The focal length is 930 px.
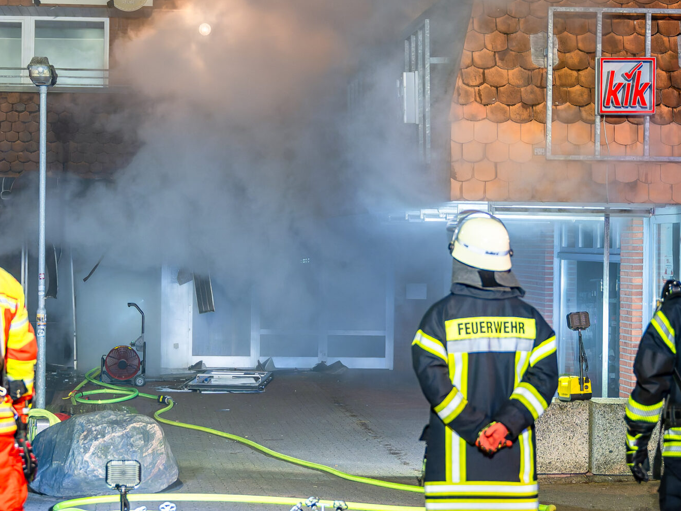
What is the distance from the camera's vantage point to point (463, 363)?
13.6ft

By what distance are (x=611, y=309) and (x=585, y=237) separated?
2.59ft

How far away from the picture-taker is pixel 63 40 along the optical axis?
47.8 ft

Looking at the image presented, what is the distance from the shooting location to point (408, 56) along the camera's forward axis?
9.08 m

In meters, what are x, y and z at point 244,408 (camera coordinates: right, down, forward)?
(-1.15, 1.83, 11.12)

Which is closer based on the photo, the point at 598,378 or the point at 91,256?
the point at 598,378

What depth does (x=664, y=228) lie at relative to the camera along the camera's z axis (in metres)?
8.76

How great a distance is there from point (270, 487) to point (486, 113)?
3563mm

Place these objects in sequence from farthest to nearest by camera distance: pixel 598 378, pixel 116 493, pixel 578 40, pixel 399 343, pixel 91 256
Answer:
pixel 399 343 → pixel 91 256 → pixel 598 378 → pixel 578 40 → pixel 116 493

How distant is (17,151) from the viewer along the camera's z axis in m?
12.9

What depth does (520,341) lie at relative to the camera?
4185 millimetres

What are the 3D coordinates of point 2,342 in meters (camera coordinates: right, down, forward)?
(-1.51, 0.39, 4.07)

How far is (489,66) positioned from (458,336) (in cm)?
434

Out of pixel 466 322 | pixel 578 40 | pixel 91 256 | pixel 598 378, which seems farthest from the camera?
pixel 91 256

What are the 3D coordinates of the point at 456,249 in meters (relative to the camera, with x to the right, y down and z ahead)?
(0.52, -0.03, 4.29)

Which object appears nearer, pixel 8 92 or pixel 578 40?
pixel 578 40

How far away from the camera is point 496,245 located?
4245 mm

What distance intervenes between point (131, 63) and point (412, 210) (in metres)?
6.01

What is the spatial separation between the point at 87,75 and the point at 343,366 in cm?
610

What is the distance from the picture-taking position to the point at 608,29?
8.14m

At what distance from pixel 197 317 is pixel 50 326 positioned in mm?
2191

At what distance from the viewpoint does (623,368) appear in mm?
8872
